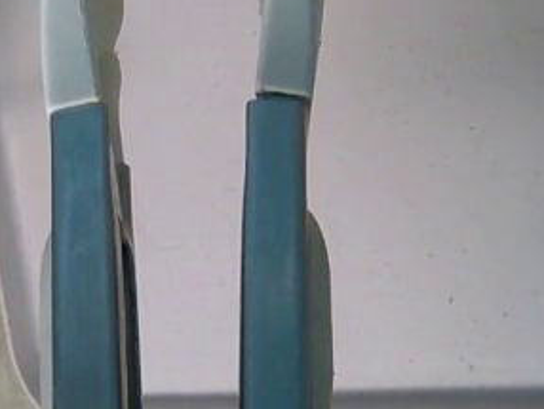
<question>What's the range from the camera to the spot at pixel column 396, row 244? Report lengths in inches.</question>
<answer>About 7.3 inches.</answer>
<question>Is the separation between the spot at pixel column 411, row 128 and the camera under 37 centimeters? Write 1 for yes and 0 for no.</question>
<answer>1</answer>
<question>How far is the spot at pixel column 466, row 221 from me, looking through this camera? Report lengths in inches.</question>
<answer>About 6.8 inches.</answer>
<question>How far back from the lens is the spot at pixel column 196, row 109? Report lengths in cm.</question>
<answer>About 22.8 centimeters.</answer>
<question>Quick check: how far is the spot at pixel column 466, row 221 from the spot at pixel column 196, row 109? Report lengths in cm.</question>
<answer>About 9.3 centimeters.</answer>
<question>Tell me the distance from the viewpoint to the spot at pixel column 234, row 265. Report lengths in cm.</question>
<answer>About 22.2 centimeters.</answer>
